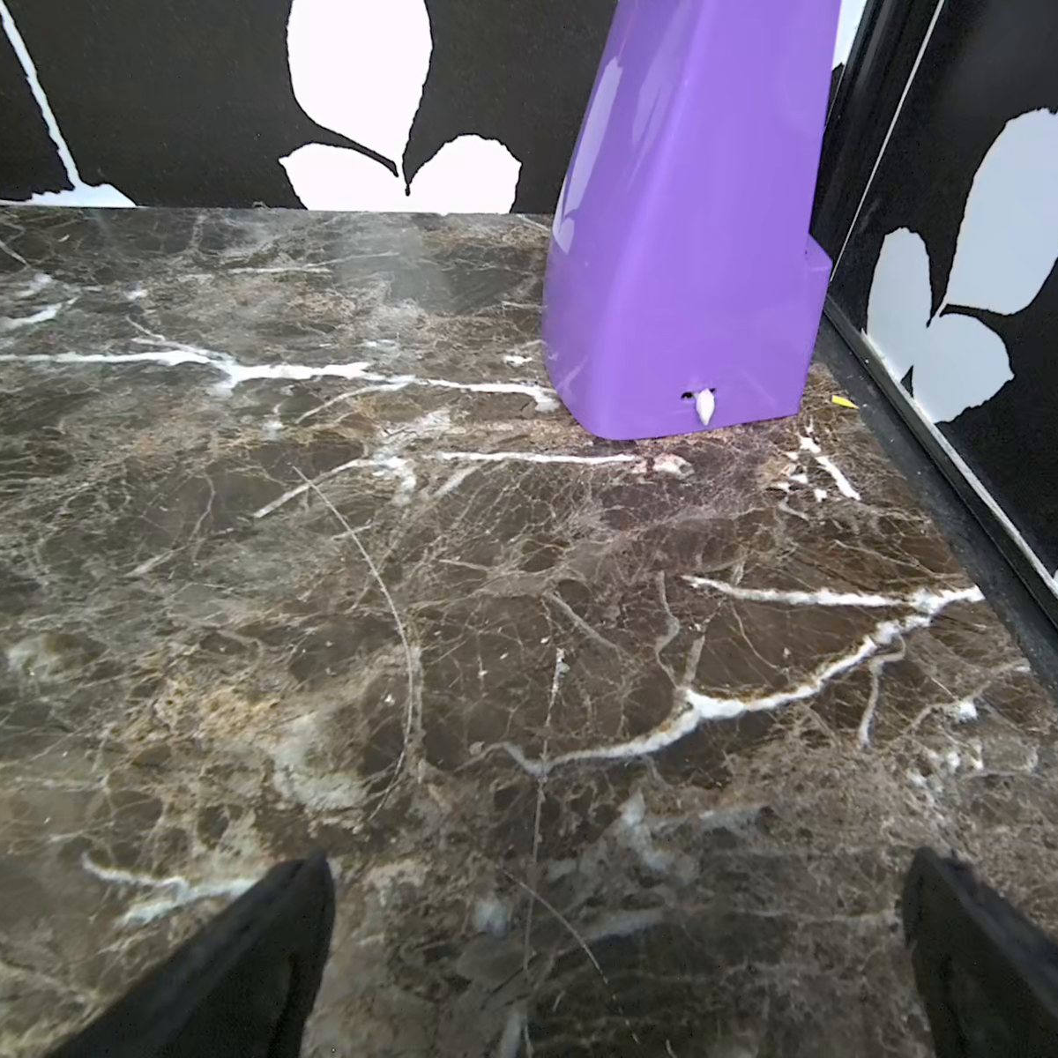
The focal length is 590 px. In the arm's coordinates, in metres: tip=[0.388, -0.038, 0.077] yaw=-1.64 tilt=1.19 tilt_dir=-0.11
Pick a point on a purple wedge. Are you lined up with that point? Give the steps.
Purple wedge: at (689, 274)
Where the gripper would land, going straight down: (584, 958)
Offset right in the picture ≈ 0.023 m
Offset up in the picture ≈ 0.176 m
Picture right, in the arm's axes = (cos(yaw), sin(yaw)) = (cos(-1.64), sin(-1.64)) = (-0.069, -0.998)
Picture up, in the arm's axes = (-sin(yaw), cos(yaw)) = (0.998, -0.069)
Move = offset right · picture right + offset up · picture up = 0.023 · (-0.069, -0.998) + 0.176 · (0.998, -0.069) = (0.174, -0.035) m
Goal = tip + move = (0.388, -0.038) + (0.174, -0.035) = (0.562, -0.073) m
Length of the move = √(0.174² + (-0.035)²) = 0.177 m
Lined up (within 0.02 m)? 0.177 ≥ 0.02, so no
